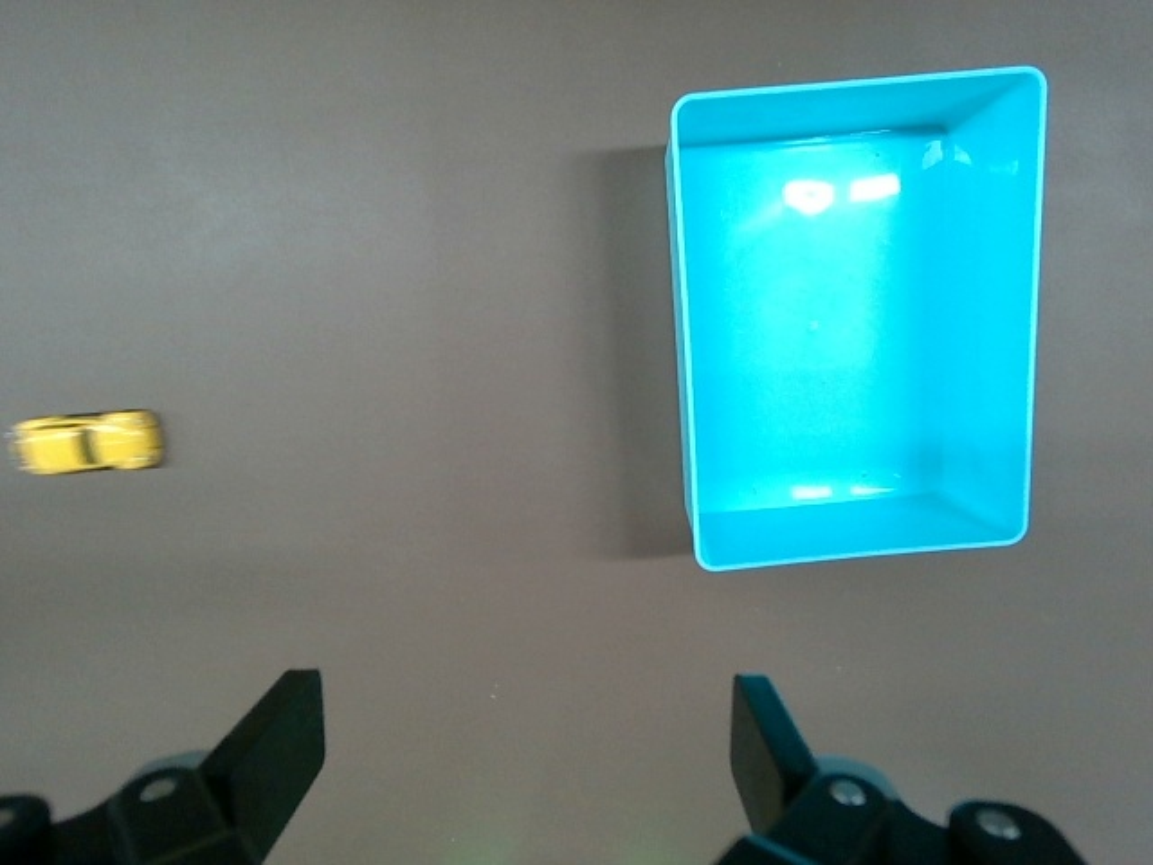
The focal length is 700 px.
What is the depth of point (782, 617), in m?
0.615
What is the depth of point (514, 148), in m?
0.536
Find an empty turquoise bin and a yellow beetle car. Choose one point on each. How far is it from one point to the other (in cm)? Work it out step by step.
Empty turquoise bin: pixel (847, 325), depth: about 56.6 cm
Yellow beetle car: pixel (89, 442), depth: about 56.5 cm
Gap across the image: about 62.7 cm
Depth gap = 56.6 - 56.5 = 0.1 cm
Distance = sqrt(gap across the image^2 + depth gap^2) = sqrt(62.7^2 + 0.1^2) = 62.7 cm
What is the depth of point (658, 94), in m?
0.530
